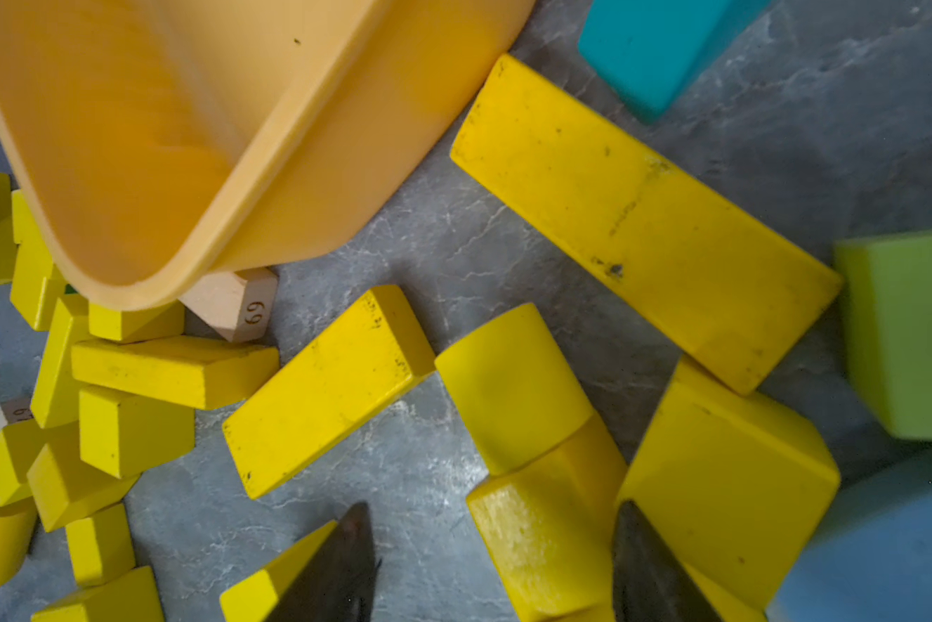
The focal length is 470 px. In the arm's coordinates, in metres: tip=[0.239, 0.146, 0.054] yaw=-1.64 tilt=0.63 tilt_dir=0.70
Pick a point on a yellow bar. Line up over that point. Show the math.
Yellow bar: pixel (541, 547)
Going straight down, the gripper lands at: (517, 503)
Error right in the image ≈ 0.006 m
Error up in the image ≈ -0.008 m
Image right, in the arm's axes = (cos(yaw), sin(yaw)) = (cos(-1.64), sin(-1.64)) = (-0.069, -0.998)
Image up, in the arm's axes = (-sin(yaw), cos(yaw)) = (0.998, -0.069)
Move = error right · image right + error up · image up = 0.006 · (-0.069, -0.998) + (-0.008) · (0.998, -0.069) = (-0.008, -0.005) m
Target = tip + move = (0.239, 0.146) + (-0.008, -0.005) = (0.231, 0.141) m
Length of the move = √((-0.008)² + (-0.005)²) = 0.009 m
Lined up already (within 0.02 m)? 0.009 < 0.02, so yes
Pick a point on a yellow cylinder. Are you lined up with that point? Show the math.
Yellow cylinder: pixel (510, 386)
Going straight down, the gripper lands at: (517, 503)
Error right in the image ≈ -0.004 m
Error up in the image ≈ 0.024 m
Image right, in the arm's axes = (cos(yaw), sin(yaw)) = (cos(-1.64), sin(-1.64)) = (-0.069, -0.998)
Image up, in the arm's axes = (-sin(yaw), cos(yaw)) = (0.998, -0.069)
Move = error right · image right + error up · image up = -0.004 · (-0.069, -0.998) + 0.024 · (0.998, -0.069) = (0.024, 0.002) m
Target = tip + move = (0.239, 0.146) + (0.024, 0.002) = (0.263, 0.148) m
Length of the move = √(0.024² + 0.002²) = 0.024 m
Lined up (within 0.02 m)? 0.024 ≥ 0.02, so no
